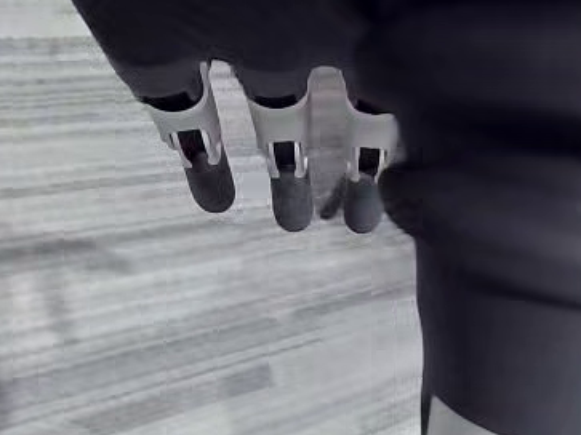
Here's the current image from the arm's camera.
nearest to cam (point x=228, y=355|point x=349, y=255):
Point x=228, y=355.
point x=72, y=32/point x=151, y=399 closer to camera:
Point x=151, y=399.
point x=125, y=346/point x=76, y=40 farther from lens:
Point x=76, y=40.
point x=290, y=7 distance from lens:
0.075m.
